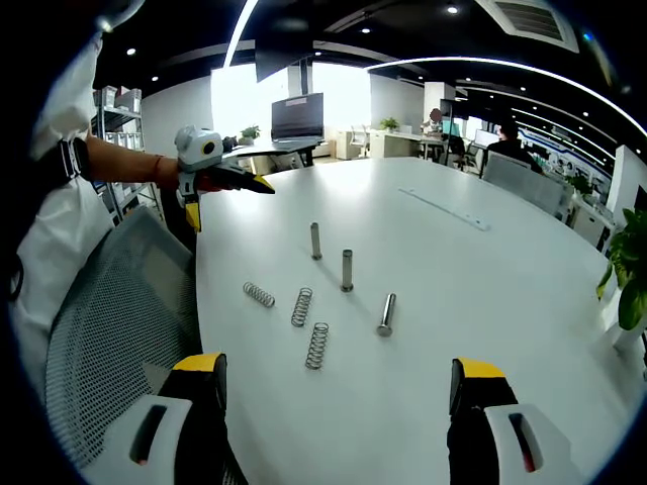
> With the point at (x=294, y=429) as zero, what's the depth of the point at (x=383, y=348)? (Unit: centimeters) Number only.
6.8
> With the point at (x=460, y=363) as zero, what's the depth of the point at (x=459, y=173)? (Unit: centimeters) Number only.
76.4
> With the point at (x=389, y=194) as zero, what's the depth of the point at (x=362, y=111)? (Unit: centimeters) Number only.
346.0
> Quick one: depth of the point at (x=190, y=115)? (Unit: centimeters) Number only.
252.8
